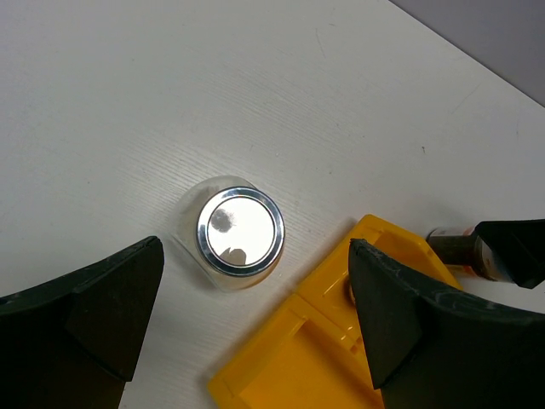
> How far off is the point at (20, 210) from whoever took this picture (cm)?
Maybe 29.9 centimeters.
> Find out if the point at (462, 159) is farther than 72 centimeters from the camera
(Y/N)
N
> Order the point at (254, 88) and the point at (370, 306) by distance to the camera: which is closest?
The point at (370, 306) is closer.
